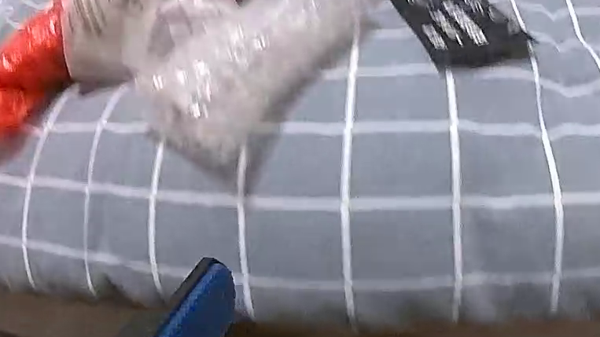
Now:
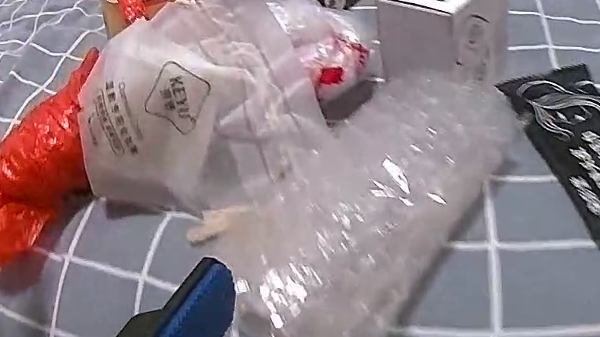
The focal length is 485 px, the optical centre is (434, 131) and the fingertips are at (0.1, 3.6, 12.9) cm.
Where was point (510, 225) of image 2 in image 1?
[368, 58]
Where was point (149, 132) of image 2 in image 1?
[110, 18]
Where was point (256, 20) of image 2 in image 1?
out of view
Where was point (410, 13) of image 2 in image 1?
out of view
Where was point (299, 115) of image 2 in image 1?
[219, 3]
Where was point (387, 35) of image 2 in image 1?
out of view
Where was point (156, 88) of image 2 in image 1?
out of view
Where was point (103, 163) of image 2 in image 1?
[77, 46]
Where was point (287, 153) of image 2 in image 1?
[207, 25]
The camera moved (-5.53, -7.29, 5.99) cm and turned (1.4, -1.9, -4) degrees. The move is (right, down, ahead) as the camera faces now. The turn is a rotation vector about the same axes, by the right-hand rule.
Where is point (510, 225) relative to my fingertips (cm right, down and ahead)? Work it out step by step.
Match in image 1: (368, 58)
Lens distortion: small
With the camera's turn undone = (368, 58) rotated by (-1.4, 1.9, 4) degrees = (389, 66)
Shift in y = 66 − 225 = -159 px
Pixels from centre = 66 − 131 = -65 px
Depth = (focal length × move down − pixels from centre × move ahead) ÷ shift = (485 × (-7.29) − (-65) × 5.99) ÷ (-159) = (-3535.65 − (-389.35)) ÷ (-159) = -3146.3 ÷ (-159) = 19.8 cm
Right of the camera = (x − centre x) × depth ÷ focal length = (510 − 434) × 19.8 ÷ 485 = 3.1 cm
Down from the camera = (y − centre y) × depth ÷ focal length = (225 − 131) × 19.8 ÷ 485 = 3.8 cm
From the fingertips = (right, down, depth) − fingertips = (3.1, 3.8, 19.8) − (0.1, 3.6, 12.9) = (3.0, 0.2, 6.9) cm
Between the fingers? no
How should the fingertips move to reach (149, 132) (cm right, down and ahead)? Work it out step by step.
Match in image 1: (110, 18)
Lens distortion: too large to triangulate
Depth ≈ 17.7 cm
Right of the camera ≈ -11.9 cm
Down from the camera ≈ 0.0 cm
From the fingertips = (right, down, depth) − fingertips = (-11.9, 0.0, 17.7) − (0.1, 3.6, 12.9) = (-12.0, -3.6, 4.8) cm
Between the fingers? no
